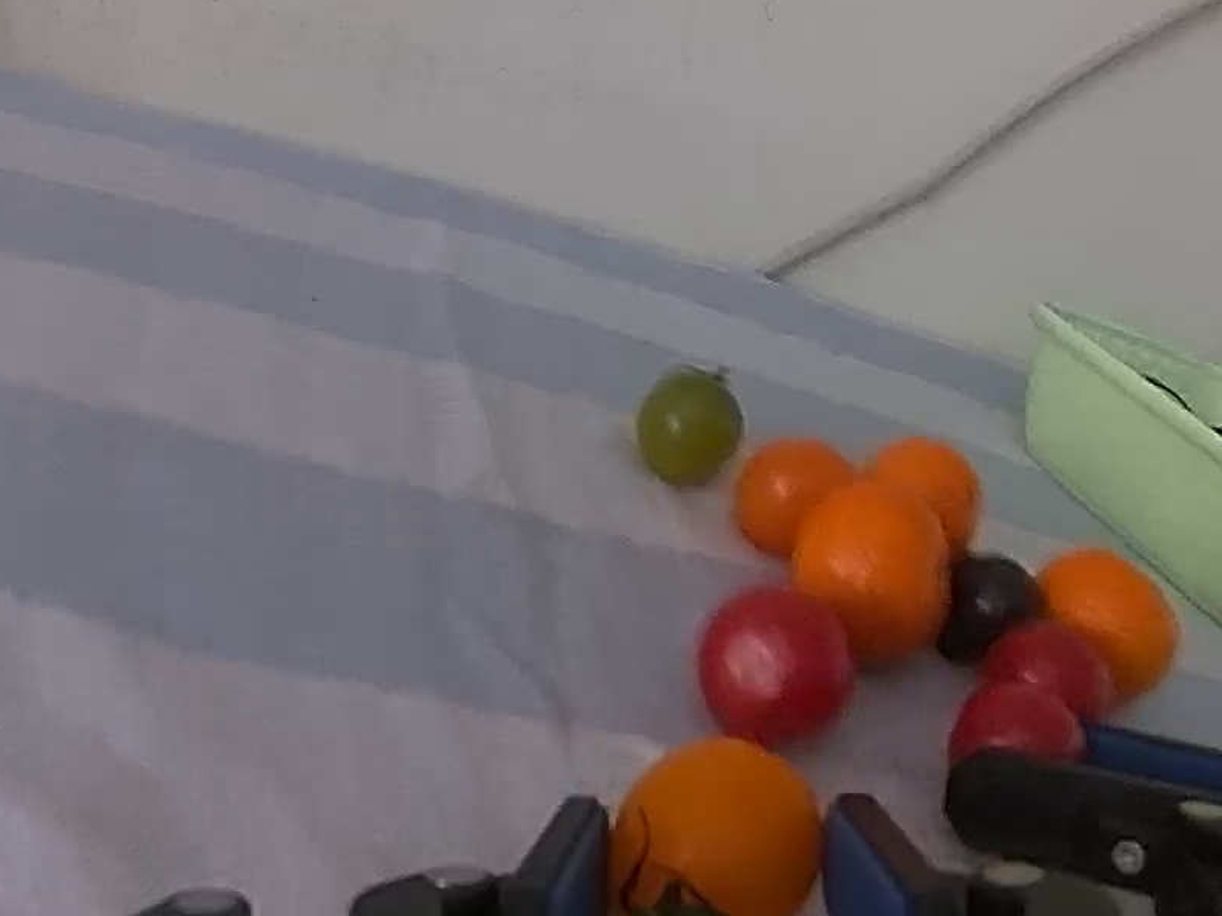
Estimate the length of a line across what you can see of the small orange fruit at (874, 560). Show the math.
Real size: about 3.6 cm
Endpoints: (824, 501), (937, 635)
Apparent size = sqrt((937 - 824)^2 + (635 - 501)^2) = 175 px
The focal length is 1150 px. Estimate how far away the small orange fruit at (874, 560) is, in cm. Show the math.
Distance from the camera = focal length * real size / apparent size = 1150 * 3.6 / 175 = 23.7 cm
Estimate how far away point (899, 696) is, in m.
0.242
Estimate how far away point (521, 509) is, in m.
0.238
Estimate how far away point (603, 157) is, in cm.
44.8
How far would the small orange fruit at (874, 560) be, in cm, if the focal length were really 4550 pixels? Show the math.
Distance from the camera = focal length * real size / apparent size = 4550 * 3.6 / 175 = 93.6 cm
